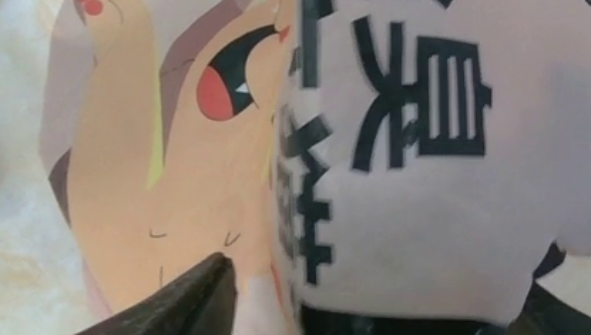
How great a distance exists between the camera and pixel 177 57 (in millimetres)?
201

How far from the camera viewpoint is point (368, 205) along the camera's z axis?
0.093 metres

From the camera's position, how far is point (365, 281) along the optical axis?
0.312ft

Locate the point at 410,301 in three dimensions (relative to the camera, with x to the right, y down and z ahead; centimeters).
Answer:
(1.9, 2.1, 9.7)

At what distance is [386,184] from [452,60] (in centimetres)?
2.3

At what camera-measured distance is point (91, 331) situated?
100mm

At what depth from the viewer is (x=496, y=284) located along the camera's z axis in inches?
3.88

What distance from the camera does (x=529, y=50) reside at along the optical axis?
0.342 feet

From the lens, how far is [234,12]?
7.56 inches

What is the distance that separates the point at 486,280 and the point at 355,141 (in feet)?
0.105

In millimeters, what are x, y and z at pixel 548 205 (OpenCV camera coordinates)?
(44, 7, 101)

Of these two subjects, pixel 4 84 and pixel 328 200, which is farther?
pixel 4 84

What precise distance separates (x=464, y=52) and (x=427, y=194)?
25 millimetres

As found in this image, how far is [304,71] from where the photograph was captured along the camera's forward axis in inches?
3.66

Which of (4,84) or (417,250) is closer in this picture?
(417,250)

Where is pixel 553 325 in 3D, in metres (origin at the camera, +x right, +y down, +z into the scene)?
(0.041, 0.025, 0.094)

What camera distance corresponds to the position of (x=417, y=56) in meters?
0.096

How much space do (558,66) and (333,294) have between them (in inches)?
2.26
